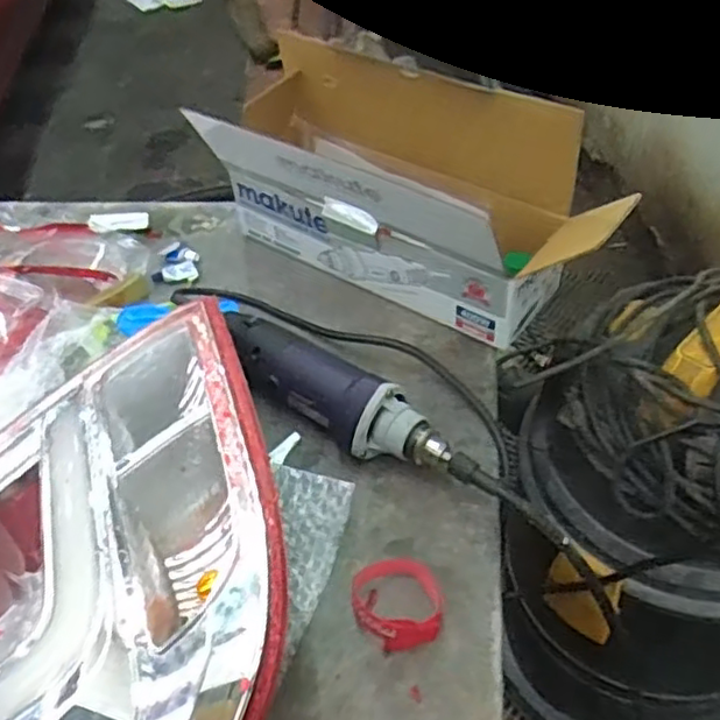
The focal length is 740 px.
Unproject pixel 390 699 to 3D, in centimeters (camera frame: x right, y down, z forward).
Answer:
(1.9, 20.6, 44.8)

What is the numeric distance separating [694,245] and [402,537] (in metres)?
1.298

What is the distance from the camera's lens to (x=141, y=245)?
30.72 inches

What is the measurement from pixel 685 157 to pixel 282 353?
1307 millimetres

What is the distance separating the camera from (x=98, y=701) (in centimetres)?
34.7

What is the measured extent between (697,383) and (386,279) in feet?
0.910

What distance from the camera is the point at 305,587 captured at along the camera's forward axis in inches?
19.35

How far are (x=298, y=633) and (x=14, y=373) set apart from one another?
1.079 feet

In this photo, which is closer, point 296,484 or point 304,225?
point 296,484

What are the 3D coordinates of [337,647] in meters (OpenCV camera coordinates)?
(-0.015, 0.184, 0.472)

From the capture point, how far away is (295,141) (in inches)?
31.45

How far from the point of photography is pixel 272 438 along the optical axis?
1.958 feet

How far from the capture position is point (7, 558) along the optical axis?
0.455 m

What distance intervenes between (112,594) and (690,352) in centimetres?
44.5

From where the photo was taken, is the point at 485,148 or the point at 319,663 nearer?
the point at 319,663

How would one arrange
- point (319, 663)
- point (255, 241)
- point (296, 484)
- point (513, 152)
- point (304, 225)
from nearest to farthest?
point (319, 663) → point (296, 484) → point (513, 152) → point (304, 225) → point (255, 241)

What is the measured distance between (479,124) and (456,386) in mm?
228

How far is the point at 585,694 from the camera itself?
2.949 ft

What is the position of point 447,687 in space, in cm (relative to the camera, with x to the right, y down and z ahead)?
(5.3, 19.9, 44.8)

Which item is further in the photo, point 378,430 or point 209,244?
point 209,244

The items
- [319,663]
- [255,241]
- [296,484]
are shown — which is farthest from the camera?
[255,241]

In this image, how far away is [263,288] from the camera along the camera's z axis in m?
0.735

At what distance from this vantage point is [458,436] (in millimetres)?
591
